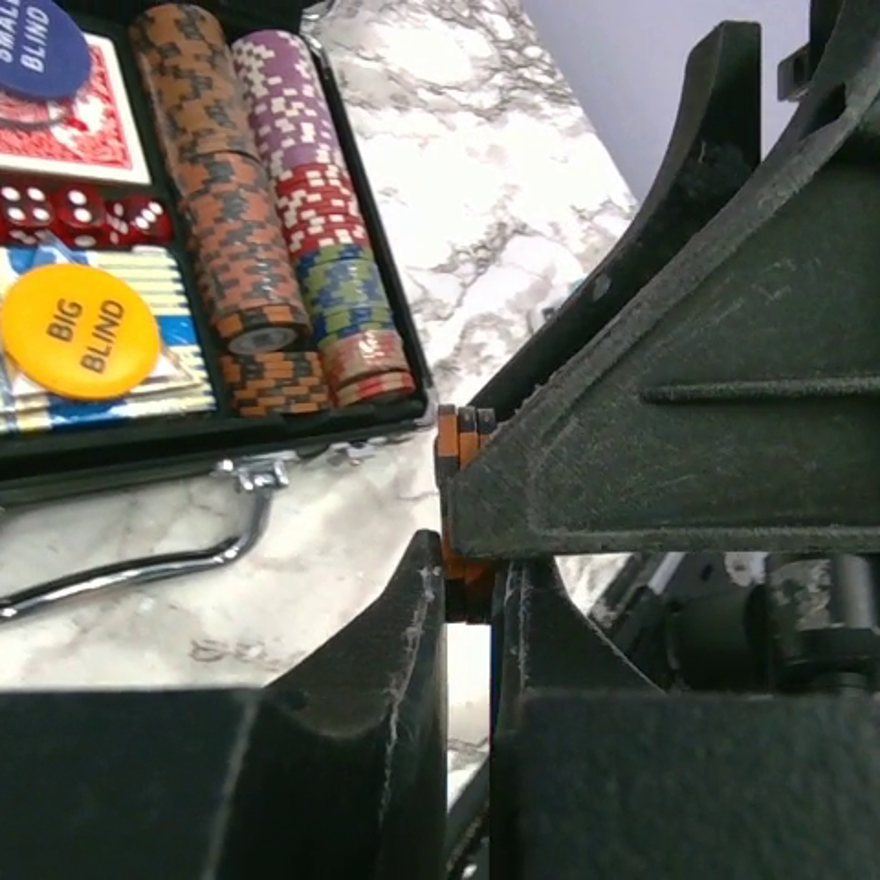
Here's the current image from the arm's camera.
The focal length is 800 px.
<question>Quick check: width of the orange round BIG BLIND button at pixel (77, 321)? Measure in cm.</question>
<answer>4.8 cm.</answer>
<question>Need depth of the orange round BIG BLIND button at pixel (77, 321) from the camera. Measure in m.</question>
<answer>0.263 m.</answer>
